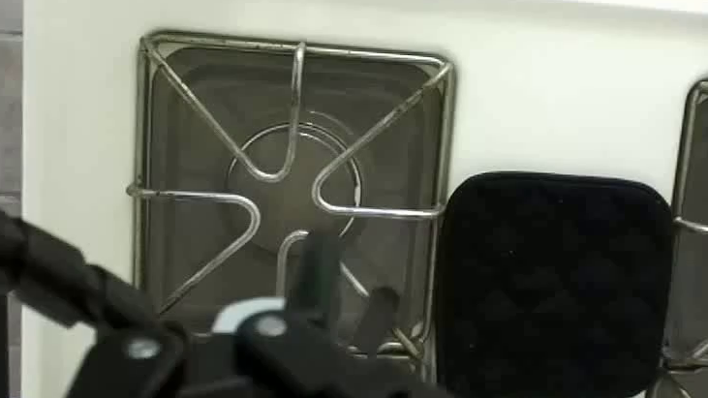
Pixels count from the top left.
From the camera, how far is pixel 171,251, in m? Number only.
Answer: 0.525
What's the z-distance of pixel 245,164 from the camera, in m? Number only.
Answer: 0.514
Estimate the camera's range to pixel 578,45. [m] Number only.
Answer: 0.492
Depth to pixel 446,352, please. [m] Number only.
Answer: 0.519
